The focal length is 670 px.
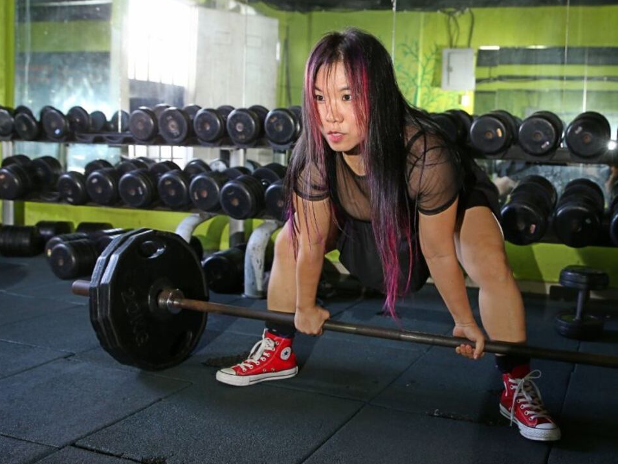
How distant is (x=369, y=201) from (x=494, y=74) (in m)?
3.36

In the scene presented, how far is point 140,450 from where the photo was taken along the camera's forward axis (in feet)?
5.15

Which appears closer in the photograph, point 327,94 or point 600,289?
point 327,94

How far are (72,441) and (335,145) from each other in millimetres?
929

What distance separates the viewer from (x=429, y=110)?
4.71 metres

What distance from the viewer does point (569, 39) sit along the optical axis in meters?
4.37

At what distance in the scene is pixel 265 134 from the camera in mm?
3543

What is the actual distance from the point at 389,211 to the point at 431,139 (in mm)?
194

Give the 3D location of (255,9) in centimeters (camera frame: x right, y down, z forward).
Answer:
(-39, -163, 491)

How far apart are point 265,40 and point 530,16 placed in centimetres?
188

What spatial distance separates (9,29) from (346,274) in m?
3.06

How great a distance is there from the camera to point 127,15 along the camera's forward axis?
4840 millimetres

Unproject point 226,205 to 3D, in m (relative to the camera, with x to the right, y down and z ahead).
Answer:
(-0.41, -0.13, 3.35)

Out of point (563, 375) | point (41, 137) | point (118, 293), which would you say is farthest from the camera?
point (41, 137)

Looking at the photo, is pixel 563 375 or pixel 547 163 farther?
pixel 547 163

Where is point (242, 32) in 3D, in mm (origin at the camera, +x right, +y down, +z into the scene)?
(-479, -1441, 4837)

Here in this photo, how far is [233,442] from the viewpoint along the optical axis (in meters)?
1.63

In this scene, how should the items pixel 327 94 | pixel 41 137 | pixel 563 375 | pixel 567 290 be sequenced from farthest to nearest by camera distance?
pixel 41 137 > pixel 567 290 > pixel 563 375 > pixel 327 94

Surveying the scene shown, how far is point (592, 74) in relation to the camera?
429 cm

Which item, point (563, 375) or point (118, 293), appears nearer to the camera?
point (118, 293)

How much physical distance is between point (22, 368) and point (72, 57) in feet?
10.9

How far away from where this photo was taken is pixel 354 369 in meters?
2.25

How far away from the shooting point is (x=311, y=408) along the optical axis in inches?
73.6
